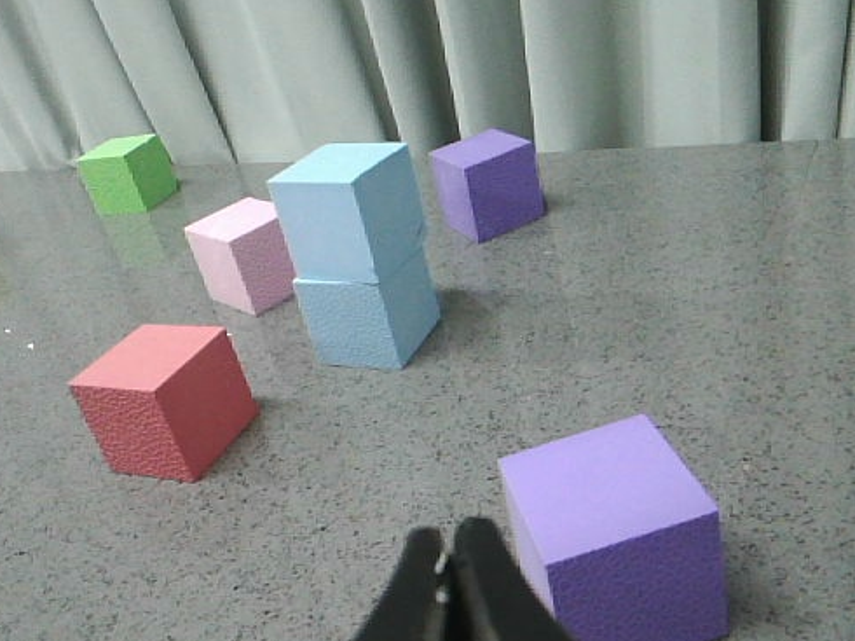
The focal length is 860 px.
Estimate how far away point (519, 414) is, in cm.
45.3
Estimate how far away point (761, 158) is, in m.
0.673
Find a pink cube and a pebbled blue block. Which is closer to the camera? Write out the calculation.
Pink cube: pixel (238, 247), depth ≈ 59.3 cm
Pebbled blue block: pixel (348, 199), depth ≈ 45.8 cm
Depths: 45.8 < 59.3
Answer: pebbled blue block
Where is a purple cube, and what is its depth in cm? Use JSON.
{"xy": [615, 523], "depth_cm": 28.7}
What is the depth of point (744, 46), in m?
0.673
